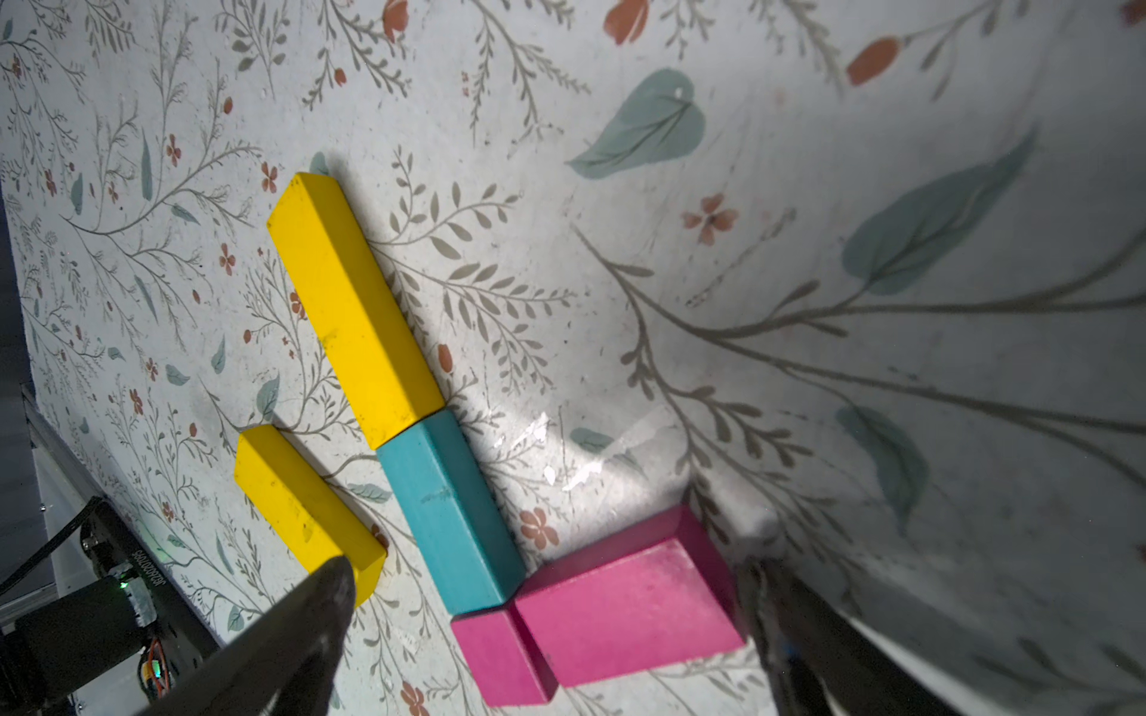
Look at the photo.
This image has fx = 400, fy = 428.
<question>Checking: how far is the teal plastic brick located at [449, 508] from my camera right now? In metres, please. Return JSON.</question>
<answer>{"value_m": 0.130}</answer>
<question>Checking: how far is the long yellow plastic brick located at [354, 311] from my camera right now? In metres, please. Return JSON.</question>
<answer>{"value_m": 0.135}</answer>
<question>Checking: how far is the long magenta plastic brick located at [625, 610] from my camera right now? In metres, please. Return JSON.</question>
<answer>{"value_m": 0.106}</answer>
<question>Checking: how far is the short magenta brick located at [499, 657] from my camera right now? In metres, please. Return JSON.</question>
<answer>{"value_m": 0.131}</answer>
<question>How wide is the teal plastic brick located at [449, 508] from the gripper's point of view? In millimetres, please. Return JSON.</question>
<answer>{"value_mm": 31}</answer>
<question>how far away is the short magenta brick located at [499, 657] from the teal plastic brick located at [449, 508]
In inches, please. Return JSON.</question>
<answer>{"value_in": 1.9}</answer>
